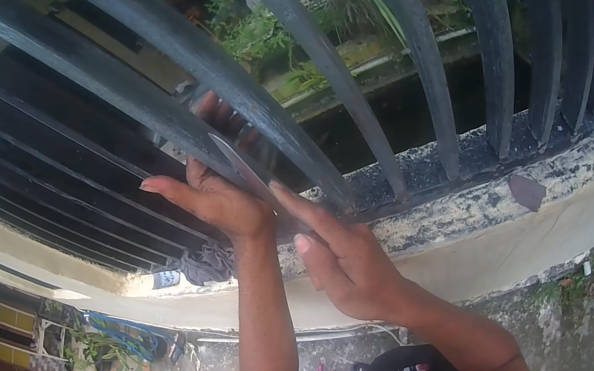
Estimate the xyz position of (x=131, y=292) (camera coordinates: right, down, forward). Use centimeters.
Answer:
(-40.3, 25.8, 52.6)

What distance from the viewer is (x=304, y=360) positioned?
1.411 metres

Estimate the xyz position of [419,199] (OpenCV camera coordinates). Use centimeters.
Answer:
(14.3, 1.2, 28.7)

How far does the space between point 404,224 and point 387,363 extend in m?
0.362

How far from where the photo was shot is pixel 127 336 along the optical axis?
1932mm

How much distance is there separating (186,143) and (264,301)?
18.2cm

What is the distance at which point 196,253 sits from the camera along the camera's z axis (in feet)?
1.301

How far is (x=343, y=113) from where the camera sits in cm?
152.3

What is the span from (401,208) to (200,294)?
36.1cm

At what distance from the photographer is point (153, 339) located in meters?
2.040

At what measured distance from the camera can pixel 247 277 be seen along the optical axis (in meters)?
0.258

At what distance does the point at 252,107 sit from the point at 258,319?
223mm

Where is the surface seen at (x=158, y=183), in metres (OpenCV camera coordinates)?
(-0.105, -0.004, 0.185)

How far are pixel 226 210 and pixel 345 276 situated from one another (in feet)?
0.367

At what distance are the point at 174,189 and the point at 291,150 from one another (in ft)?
0.322

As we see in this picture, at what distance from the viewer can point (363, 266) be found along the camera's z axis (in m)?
0.206

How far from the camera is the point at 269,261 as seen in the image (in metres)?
0.266

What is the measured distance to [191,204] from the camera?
0.201 metres
